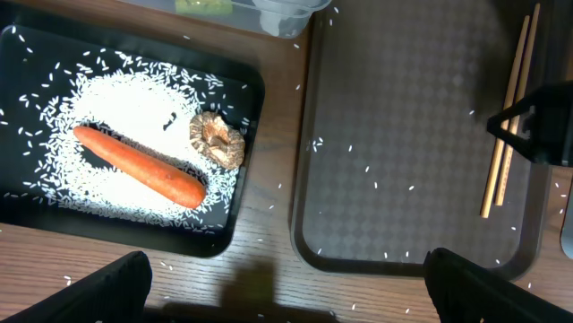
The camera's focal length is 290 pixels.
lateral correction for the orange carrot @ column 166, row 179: left
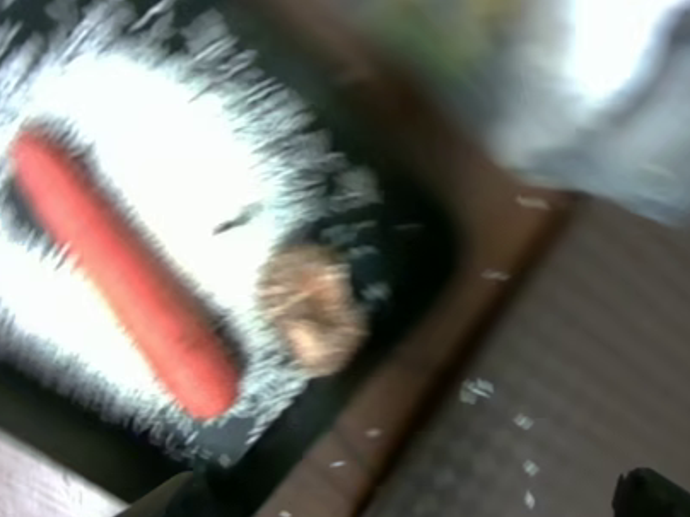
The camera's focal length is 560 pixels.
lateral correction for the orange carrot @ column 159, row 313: left
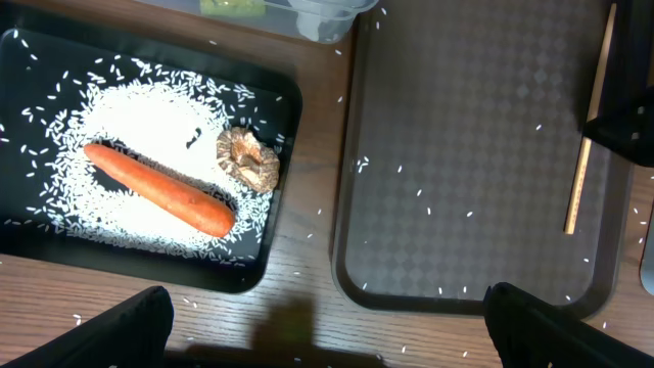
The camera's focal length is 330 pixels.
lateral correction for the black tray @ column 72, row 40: left
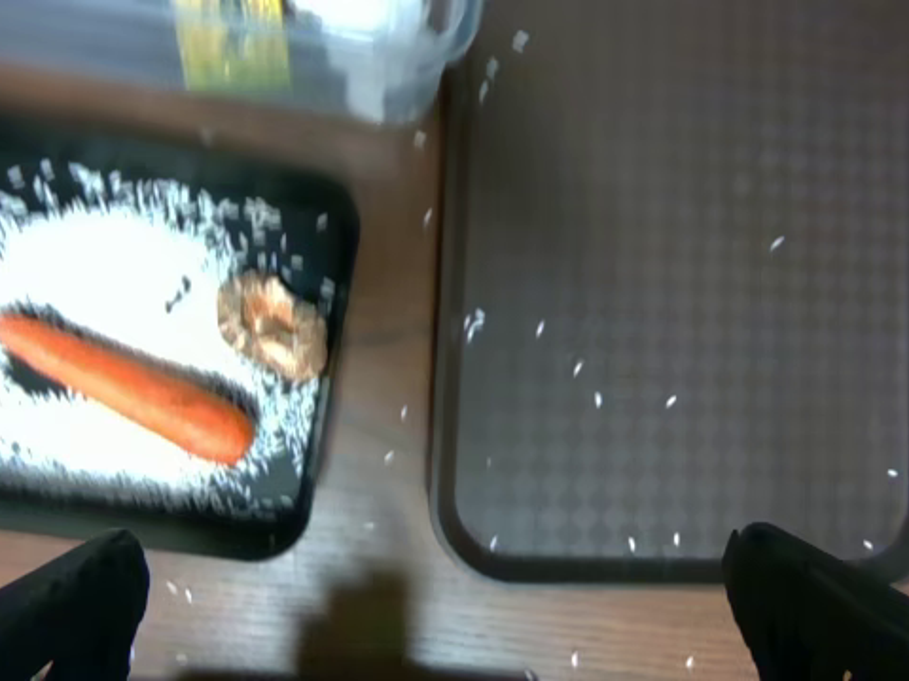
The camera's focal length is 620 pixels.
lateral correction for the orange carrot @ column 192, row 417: left
